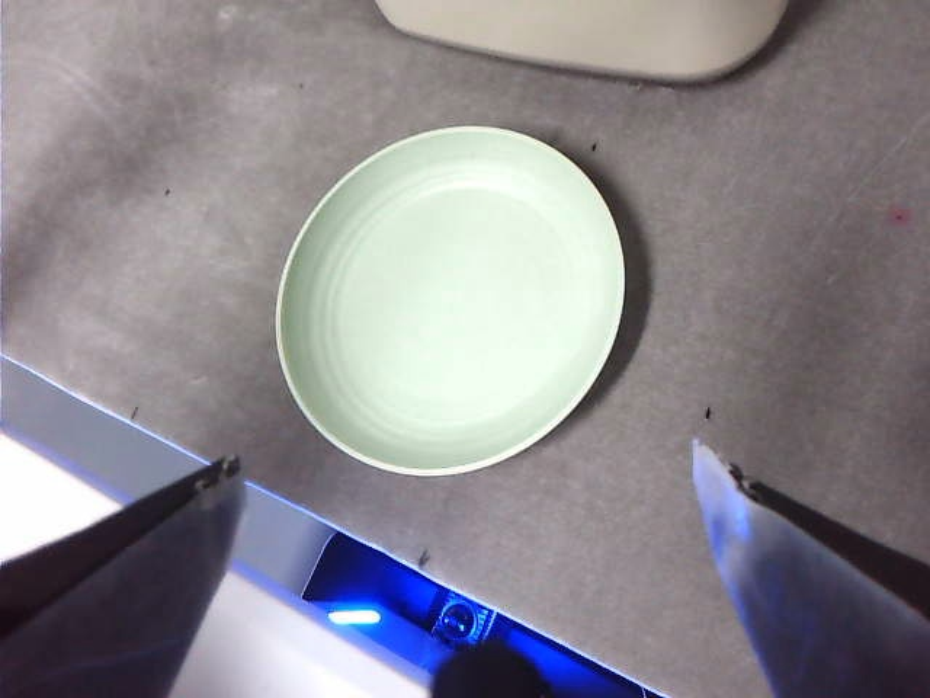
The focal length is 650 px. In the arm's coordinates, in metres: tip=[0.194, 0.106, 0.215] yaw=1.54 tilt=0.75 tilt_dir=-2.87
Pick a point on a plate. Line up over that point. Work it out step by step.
Plate: at (451, 298)
Spot straight below the gripper: (586, 536)
Error right in the picture ≈ -0.069 m
Error up in the picture ≈ 0.131 m
Picture right, in the arm's axes = (cos(yaw), sin(yaw)) = (cos(1.54), sin(1.54)) = (0.031, 1.000)
Picture up, in the arm's axes = (-sin(yaw), cos(yaw)) = (-1.000, 0.031)
Move = error right · picture right + error up · picture up = -0.069 · (0.031, 1.000) + 0.131 · (-1.000, 0.031) = (-0.133, -0.065) m
Target = tip + move = (0.194, 0.106) + (-0.133, -0.065) = (0.061, 0.041) m
Distance to move = √((-0.133)² + (-0.065)²) = 0.148 m
Already lined up (within 0.02 m)? 0.148 ≥ 0.02, so no
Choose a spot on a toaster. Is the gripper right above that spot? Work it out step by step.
Toaster: at (581, 31)
Spot straight below the gripper: (586, 536)
Error right in the picture ≈ 0.016 m
Error up in the picture ≈ 0.252 m
Picture right, in the arm's axes = (cos(yaw), sin(yaw)) = (cos(1.54), sin(1.54)) = (0.031, 1.000)
Picture up, in the arm's axes = (-sin(yaw), cos(yaw)) = (-1.000, 0.031)
Move = error right · picture right + error up · picture up = 0.016 · (0.031, 1.000) + 0.252 · (-1.000, 0.031) = (-0.252, 0.024) m
Target = tip + move = (0.194, 0.106) + (-0.252, 0.024) = (-0.058, 0.130) m
Distance to move = √((-0.252)² + 0.024²) = 0.253 m
Lined up (within 0.02 m)? 0.253 ≥ 0.02, so no
